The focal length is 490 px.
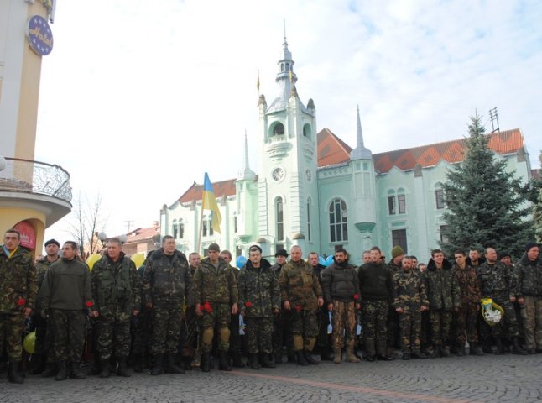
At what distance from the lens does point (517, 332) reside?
9492 millimetres

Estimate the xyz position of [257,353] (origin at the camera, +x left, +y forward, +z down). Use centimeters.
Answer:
(23, 825, 258)

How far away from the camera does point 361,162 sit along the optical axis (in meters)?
37.8

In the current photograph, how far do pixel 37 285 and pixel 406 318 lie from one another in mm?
6410

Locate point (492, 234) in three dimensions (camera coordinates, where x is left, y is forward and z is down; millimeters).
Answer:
(-9055, 19969, 1357)

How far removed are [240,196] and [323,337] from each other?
1256 inches

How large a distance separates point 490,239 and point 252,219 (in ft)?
74.3

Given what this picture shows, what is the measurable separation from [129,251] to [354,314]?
206 feet

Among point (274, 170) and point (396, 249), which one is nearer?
point (396, 249)

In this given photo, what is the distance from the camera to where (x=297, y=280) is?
29.0 ft

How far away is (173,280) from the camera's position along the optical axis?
7.71 meters

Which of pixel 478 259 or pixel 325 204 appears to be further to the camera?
pixel 325 204

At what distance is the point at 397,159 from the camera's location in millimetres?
40562

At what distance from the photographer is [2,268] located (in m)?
7.01

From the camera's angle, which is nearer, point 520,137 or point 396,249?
point 396,249

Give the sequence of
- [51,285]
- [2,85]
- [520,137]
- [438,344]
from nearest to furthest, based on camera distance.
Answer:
[51,285]
[438,344]
[2,85]
[520,137]

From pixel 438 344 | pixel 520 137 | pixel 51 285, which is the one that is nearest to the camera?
pixel 51 285

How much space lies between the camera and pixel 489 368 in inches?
299

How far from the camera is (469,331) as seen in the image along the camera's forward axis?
9711 millimetres

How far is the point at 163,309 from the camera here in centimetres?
760

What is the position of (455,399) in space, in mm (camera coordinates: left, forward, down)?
(-2011, 5324, 2158)

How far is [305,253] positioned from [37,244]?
2324cm

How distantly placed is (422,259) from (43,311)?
32.6m
